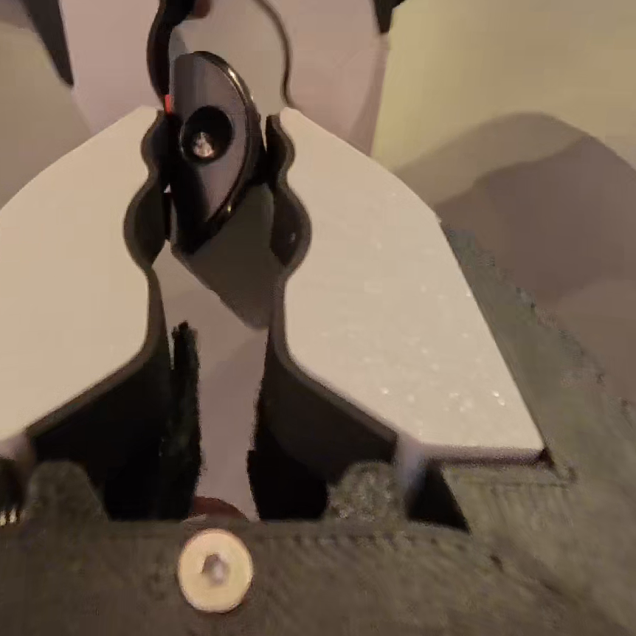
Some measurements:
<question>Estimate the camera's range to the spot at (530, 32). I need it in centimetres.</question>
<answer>44.6cm.</answer>
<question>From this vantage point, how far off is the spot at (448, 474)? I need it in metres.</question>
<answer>0.070m.</answer>
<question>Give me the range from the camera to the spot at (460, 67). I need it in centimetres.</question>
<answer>41.8cm.</answer>
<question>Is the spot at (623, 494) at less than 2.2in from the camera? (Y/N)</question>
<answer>N.</answer>
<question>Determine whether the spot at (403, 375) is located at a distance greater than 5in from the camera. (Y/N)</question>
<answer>N.</answer>
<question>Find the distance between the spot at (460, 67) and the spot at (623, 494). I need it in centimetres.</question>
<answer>40.7cm.</answer>
